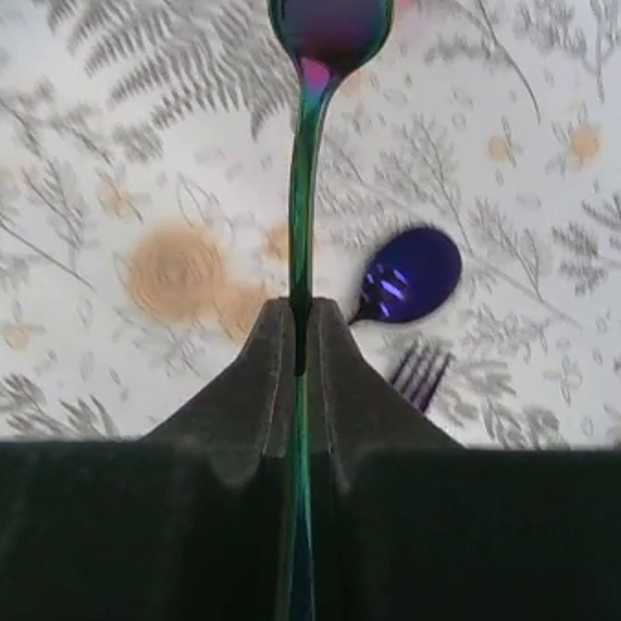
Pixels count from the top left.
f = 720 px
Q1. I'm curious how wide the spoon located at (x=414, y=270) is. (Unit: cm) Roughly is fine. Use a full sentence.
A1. A gripper closing on the spoon located at (x=414, y=270) needs an opening of about 4 centimeters.

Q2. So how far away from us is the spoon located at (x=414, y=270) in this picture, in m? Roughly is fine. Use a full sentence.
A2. The spoon located at (x=414, y=270) sits 0.33 meters from the camera.

